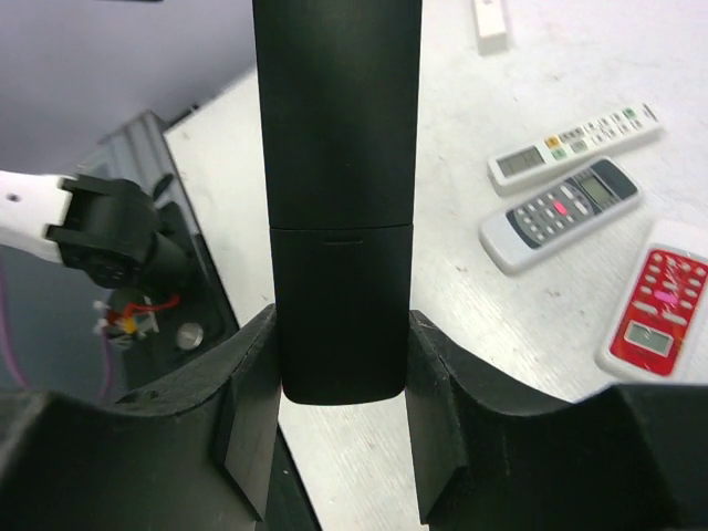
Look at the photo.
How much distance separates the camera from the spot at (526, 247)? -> 14.7 inches, roughly.
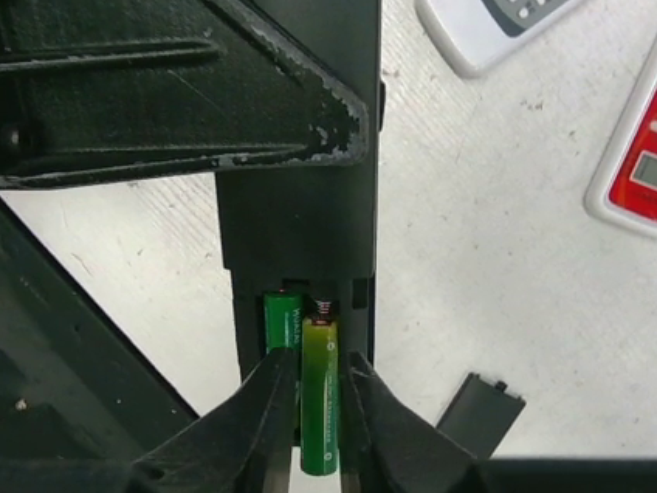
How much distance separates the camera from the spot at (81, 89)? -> 5.0 inches, roughly.
